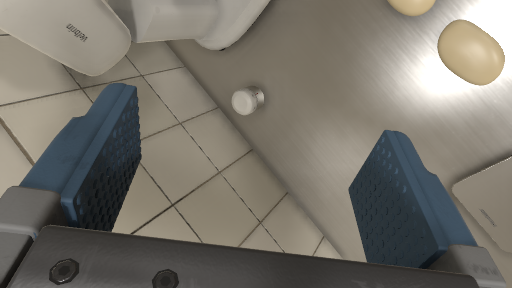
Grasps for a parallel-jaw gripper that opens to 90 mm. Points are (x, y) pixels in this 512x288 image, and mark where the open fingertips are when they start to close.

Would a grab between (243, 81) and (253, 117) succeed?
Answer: Yes

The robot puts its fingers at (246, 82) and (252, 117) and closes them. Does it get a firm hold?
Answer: Yes

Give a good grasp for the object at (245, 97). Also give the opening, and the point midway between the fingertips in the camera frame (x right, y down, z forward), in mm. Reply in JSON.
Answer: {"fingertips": [[241, 84], [255, 115]], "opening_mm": 81, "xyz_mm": [-18, -106, 760]}

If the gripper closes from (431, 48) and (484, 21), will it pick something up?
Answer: Yes

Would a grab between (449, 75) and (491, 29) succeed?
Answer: Yes

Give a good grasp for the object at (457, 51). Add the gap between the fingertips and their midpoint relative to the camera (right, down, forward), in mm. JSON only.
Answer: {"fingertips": [[446, 73], [495, 30]], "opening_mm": 90, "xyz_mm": [361, -154, 533]}

